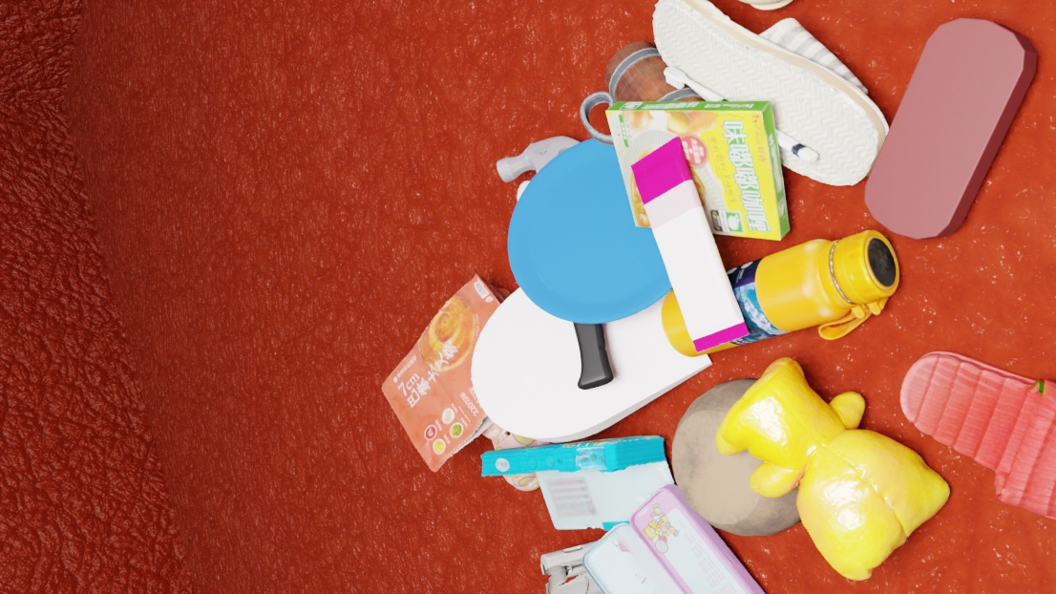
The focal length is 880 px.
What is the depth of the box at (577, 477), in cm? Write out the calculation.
Edges: (481, 473), (666, 456)
Physical span across the view: about 22.3 cm
Apparent span = sqrt((666 - 481)^2 + (473 - 456)^2) = 186 px
Distance = focal length * physical span / apparent span = 880 * 22.3 / 186 = 105.5 cm
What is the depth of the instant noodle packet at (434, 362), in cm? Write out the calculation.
Edges: (500, 299), (402, 427)
Physical span across the view: about 21.0 cm
Apparent span = sqrt((500 - 402)^2 + (427 - 299)^2) = 161 px
Distance = focal length * physical span / apparent span = 880 * 21.0 / 161 = 114.8 cm
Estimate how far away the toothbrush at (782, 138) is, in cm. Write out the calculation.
Edges: (663, 70), (816, 160)
Physical span across the view: about 16.6 cm
Apparent span = sqrt((816 - 663)^2 + (160 - 70)^2) = 178 px
Distance = focal length * physical span / apparent span = 880 * 16.6 / 178 = 82.1 cm
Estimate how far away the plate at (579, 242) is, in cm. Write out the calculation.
Edges: (556, 155), (629, 316)
Physical span across the view: about 19.4 cm
Apparent span = sqrt((629 - 556)^2 + (316 - 155)^2) = 177 px
Distance = focal length * physical span / apparent span = 880 * 19.4 / 177 = 96.5 cm
